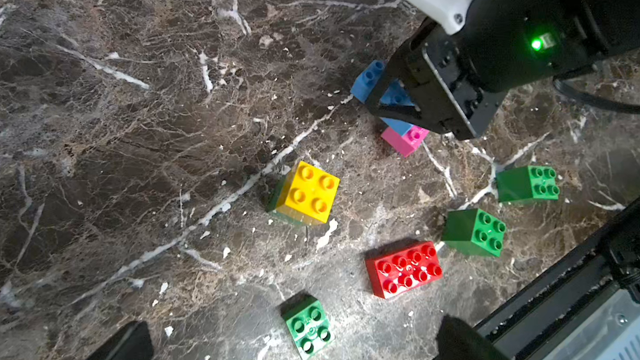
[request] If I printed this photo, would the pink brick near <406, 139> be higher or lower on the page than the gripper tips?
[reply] The pink brick near <406, 139> is higher in the photo.
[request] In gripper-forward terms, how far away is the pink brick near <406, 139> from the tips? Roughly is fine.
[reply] The fingertips would draw level with the pink brick near <406, 139> after a forward move of 20 centimeters.
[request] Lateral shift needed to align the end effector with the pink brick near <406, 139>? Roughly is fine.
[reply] The lateral move that lines the hand up with the pink brick near <406, 139> is 11 centimeters right.
